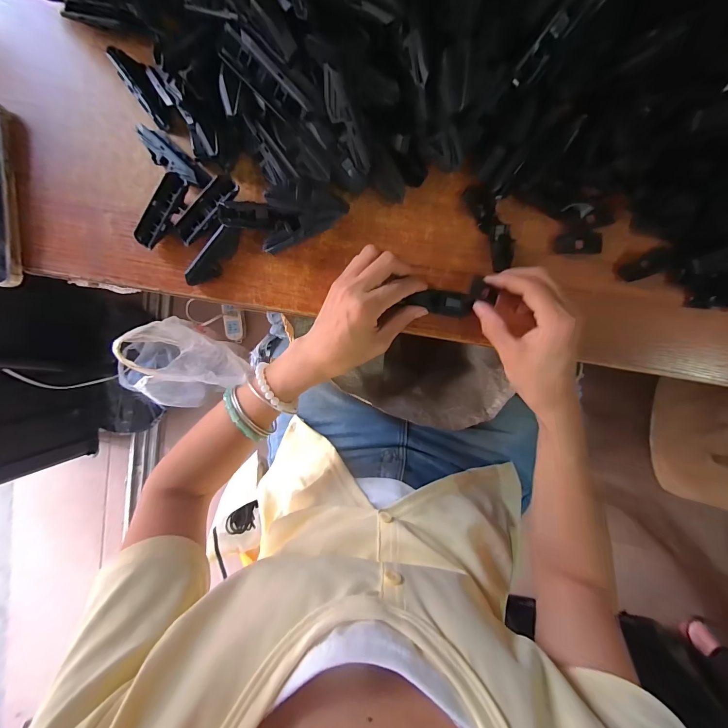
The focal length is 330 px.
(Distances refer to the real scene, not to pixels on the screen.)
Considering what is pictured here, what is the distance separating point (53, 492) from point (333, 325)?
54.03 inches

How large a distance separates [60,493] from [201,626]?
4.277 ft

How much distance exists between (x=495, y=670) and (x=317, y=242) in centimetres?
34.5

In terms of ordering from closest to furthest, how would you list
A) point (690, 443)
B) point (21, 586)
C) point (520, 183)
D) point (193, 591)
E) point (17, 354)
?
point (193, 591) < point (520, 183) < point (690, 443) < point (17, 354) < point (21, 586)

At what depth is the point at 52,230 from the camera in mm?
331

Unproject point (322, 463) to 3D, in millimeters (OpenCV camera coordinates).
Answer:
(-51, 125, 414)

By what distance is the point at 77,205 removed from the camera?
1.084 ft

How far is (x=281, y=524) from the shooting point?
0.364 metres

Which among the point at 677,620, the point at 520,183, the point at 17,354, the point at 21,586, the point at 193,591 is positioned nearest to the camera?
the point at 193,591

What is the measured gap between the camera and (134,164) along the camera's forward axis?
324mm

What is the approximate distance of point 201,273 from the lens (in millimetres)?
314

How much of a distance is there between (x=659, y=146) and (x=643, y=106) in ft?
0.108

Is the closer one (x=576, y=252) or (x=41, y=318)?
(x=576, y=252)

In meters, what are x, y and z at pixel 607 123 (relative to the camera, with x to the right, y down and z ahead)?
(0.197, -0.195, 0.267)

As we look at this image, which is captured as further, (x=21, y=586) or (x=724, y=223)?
(x=21, y=586)

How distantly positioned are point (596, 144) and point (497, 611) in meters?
0.423

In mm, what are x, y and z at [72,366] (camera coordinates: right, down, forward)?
(-777, 6, 880)

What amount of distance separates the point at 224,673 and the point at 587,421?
1284 millimetres

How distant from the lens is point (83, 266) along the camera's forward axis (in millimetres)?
337

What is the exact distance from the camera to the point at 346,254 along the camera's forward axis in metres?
0.318

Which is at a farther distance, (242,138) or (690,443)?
(690,443)

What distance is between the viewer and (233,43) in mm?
243

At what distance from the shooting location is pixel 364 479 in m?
0.362
